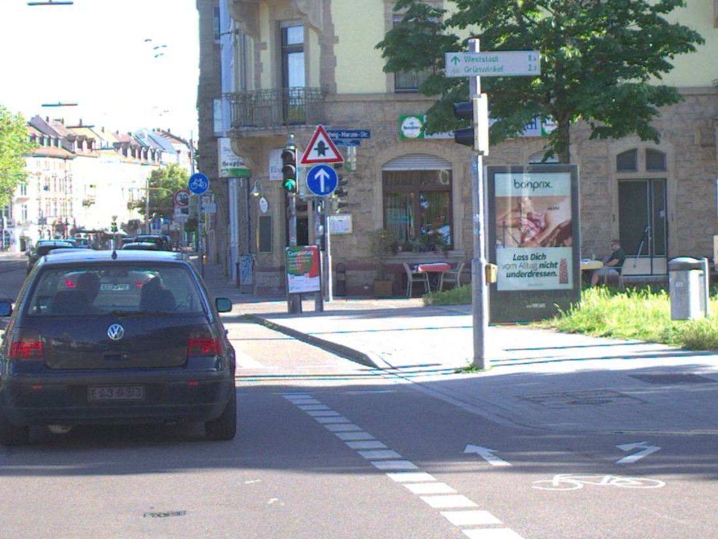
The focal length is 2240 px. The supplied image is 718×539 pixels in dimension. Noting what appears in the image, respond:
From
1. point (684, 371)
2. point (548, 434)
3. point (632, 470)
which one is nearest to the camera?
point (632, 470)

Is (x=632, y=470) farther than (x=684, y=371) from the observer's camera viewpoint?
No

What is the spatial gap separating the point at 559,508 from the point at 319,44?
4691 centimetres

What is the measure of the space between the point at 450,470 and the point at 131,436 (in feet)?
7.40

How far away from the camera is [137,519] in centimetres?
1184

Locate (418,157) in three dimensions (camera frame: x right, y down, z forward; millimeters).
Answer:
(1516, -2858, 57152)

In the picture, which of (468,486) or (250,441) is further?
(250,441)

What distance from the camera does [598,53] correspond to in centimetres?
4528

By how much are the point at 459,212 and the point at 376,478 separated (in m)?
47.2

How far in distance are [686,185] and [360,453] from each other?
42.7 m

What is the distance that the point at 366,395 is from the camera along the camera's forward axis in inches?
851

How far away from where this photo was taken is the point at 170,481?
14.0m

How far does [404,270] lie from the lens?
57.0 meters

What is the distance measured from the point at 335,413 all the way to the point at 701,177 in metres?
39.4

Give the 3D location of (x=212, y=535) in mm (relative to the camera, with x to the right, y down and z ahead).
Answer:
(-747, 1344, 11405)

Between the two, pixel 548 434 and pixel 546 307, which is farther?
pixel 546 307

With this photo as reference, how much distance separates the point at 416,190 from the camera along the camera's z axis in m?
57.5

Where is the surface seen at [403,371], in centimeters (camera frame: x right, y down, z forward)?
(50, 113, 2509)

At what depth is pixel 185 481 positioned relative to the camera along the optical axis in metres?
14.1

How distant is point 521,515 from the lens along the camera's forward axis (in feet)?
38.7

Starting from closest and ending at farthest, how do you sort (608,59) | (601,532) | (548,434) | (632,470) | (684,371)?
1. (601,532)
2. (632,470)
3. (548,434)
4. (684,371)
5. (608,59)

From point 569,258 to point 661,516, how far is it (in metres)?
21.5

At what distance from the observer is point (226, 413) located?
1521cm
